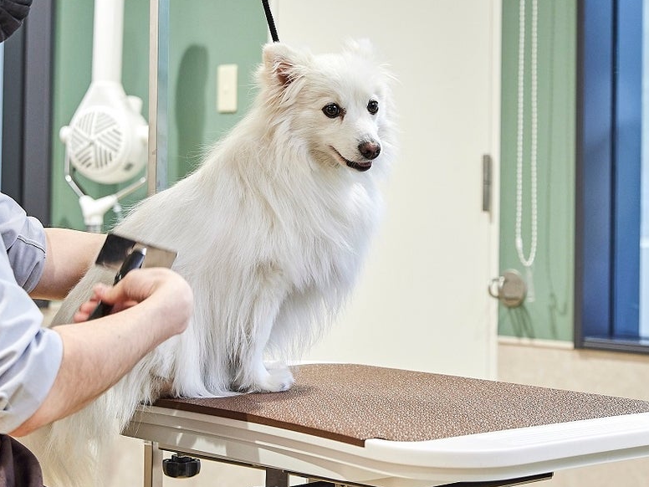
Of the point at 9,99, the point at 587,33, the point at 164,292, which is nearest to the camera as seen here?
the point at 164,292

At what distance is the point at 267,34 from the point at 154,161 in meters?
1.74

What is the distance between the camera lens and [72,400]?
4.41 feet

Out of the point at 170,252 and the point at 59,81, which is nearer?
the point at 170,252

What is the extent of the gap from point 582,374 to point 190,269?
1682mm

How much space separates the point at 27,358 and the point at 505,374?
2475 mm

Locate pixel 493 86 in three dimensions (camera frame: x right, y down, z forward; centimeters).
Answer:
(43, -40, 361)

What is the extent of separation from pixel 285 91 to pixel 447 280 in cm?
162

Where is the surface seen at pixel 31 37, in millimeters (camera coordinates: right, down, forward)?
(-932, -655, 4461)

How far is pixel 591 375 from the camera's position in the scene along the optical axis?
3468mm

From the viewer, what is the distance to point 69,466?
2.09m

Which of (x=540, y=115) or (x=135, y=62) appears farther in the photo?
(x=135, y=62)

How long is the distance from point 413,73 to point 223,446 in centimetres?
205

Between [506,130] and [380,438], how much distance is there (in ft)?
6.77

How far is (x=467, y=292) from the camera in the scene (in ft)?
12.1

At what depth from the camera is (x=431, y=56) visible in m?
3.73

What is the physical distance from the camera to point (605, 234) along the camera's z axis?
3516mm

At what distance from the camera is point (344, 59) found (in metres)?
2.21

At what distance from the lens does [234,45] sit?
4295mm

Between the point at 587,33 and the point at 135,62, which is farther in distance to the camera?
the point at 135,62

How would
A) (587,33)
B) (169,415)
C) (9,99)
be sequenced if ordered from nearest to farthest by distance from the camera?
(169,415) → (587,33) → (9,99)

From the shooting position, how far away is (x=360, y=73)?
86.9 inches

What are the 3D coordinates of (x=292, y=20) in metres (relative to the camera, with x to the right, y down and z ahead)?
(-0.09, -0.65, 4.07)
